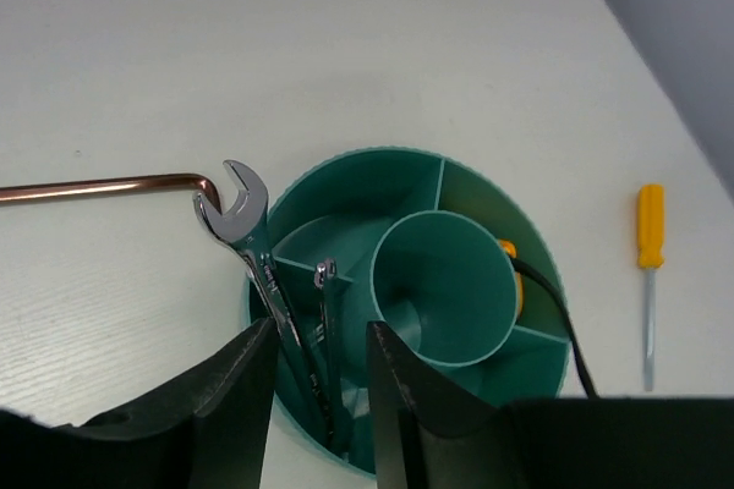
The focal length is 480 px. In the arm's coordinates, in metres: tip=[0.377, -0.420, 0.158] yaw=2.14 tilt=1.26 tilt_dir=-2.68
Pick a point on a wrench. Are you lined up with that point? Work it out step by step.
Wrench: pixel (241, 227)
Where the gripper would land if it went straight down: (288, 358)
Offset right in the image ~ -0.025 m
Offset up in the image ~ 0.039 m
Image right, in the arm's axes = (cos(yaw), sin(yaw)) = (cos(2.14), sin(2.14)) = (-0.539, 0.842)
Image up, in the arm's axes = (-sin(yaw), cos(yaw)) = (-0.842, -0.539)
Move = offset right * image right + offset up * image up = -0.025 * (-0.539, 0.842) + 0.039 * (-0.842, -0.539) = (-0.019, -0.042) m
Target = tip + move = (0.377, -0.420) + (-0.019, -0.042) = (0.358, -0.462) m
Distance to move = sqrt((-0.019)**2 + (-0.042)**2) = 0.046 m
Lined up (within 0.02 m)? 0.046 >= 0.02, so no
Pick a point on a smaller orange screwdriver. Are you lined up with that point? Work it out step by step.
Smaller orange screwdriver: pixel (652, 193)
Where the gripper would land if it went straight down: (288, 358)
Offset right in the image ~ 0.286 m
Offset up in the image ~ 0.150 m
Image right, in the arm's axes = (cos(yaw), sin(yaw)) = (cos(2.14), sin(2.14)) = (-0.539, 0.842)
Image up, in the arm's axes = (-sin(yaw), cos(yaw)) = (-0.842, -0.539)
Move = offset right * image right + offset up * image up = 0.286 * (-0.539, 0.842) + 0.150 * (-0.842, -0.539) = (-0.280, 0.160) m
Target = tip + move = (0.377, -0.420) + (-0.280, 0.160) = (0.097, -0.260) m
Distance to move = sqrt((-0.280)**2 + 0.160**2) = 0.322 m
Lined up (within 0.02 m)? 0.322 >= 0.02, so no
